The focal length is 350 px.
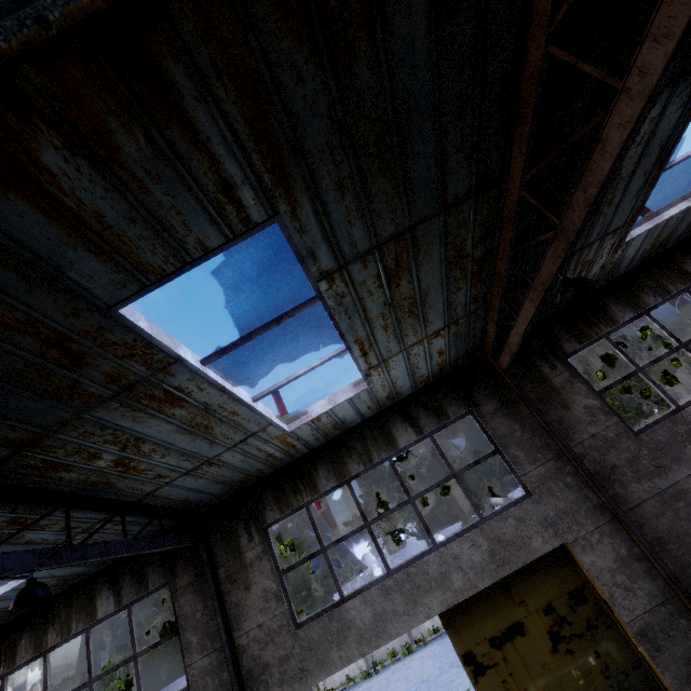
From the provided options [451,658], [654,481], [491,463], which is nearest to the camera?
[654,481]

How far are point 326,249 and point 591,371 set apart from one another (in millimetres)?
41252

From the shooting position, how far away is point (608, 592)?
6203 mm

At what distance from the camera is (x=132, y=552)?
606 centimetres

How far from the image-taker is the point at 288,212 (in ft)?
11.6

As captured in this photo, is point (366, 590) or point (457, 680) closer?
point (366, 590)

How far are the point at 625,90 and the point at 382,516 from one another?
765 centimetres

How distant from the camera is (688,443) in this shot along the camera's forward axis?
6836mm

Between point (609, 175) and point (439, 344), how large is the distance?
14.1ft

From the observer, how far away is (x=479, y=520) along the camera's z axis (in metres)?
7.13

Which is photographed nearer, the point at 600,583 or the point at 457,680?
the point at 600,583

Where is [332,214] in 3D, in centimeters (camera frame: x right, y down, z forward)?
(-15, -144, 378)

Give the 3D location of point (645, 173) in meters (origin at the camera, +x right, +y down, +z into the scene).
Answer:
(4.97, -2.86, 5.73)

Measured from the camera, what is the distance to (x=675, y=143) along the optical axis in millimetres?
5422

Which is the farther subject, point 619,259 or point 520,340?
point 619,259

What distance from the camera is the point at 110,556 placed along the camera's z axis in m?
5.62

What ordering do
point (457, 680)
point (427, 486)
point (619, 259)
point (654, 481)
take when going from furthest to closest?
point (427, 486) → point (457, 680) → point (619, 259) → point (654, 481)

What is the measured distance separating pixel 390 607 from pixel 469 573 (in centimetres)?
169

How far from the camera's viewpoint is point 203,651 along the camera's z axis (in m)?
7.22

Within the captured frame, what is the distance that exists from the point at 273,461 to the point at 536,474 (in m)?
5.70

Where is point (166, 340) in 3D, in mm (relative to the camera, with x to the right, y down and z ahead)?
(-2164, -59, 4184)

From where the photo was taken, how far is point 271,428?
6.80 meters

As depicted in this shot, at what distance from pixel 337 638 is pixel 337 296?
266 inches
